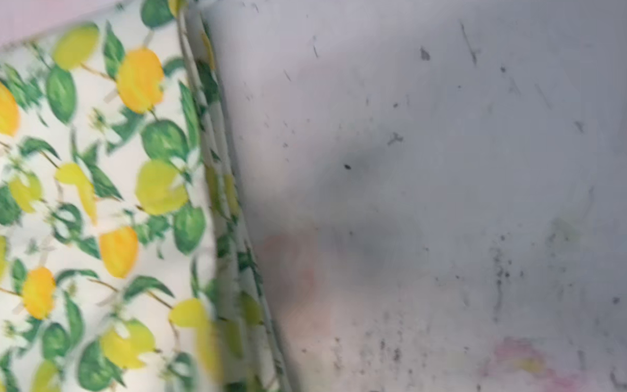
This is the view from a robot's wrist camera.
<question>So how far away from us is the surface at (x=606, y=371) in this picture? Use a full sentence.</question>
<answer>The camera is separated from the surface at (x=606, y=371) by 13.3 cm.</answer>
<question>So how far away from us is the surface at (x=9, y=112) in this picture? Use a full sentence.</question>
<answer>The camera is separated from the surface at (x=9, y=112) by 14.7 cm.</answer>
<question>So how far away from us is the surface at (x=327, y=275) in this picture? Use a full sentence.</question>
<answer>The camera is separated from the surface at (x=327, y=275) by 14.7 cm.</answer>
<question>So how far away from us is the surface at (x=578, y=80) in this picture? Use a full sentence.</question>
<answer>The camera is separated from the surface at (x=578, y=80) by 14.1 cm.</answer>
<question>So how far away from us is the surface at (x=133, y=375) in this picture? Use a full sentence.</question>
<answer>The camera is separated from the surface at (x=133, y=375) by 12.4 cm.</answer>
